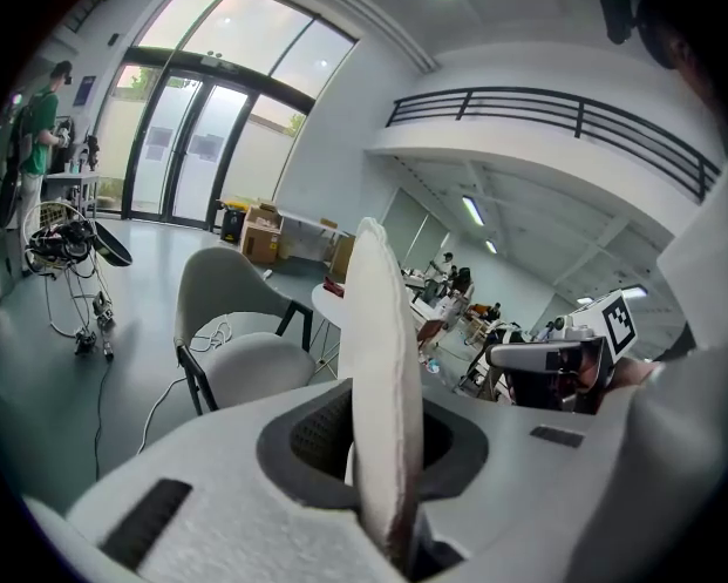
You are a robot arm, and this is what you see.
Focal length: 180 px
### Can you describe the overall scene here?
This is a wide view of a bright, high-ceilinged indoor workspace with tall glass doors and a railed balcony. A pale, flat object stands upright in the foreground near a grey chair, while robotic equipment and people can be seen farther back.

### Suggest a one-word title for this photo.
Workshop

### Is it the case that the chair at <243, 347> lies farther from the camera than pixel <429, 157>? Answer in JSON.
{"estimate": false}

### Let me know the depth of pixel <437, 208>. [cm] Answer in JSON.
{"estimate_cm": 458}

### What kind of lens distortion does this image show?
It has a strong fisheye distortion, with bent straight lines and dark corners.

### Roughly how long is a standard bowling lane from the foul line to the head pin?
About 18 metres (60 feet)

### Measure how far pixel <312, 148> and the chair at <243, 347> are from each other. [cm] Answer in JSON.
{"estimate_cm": 320}

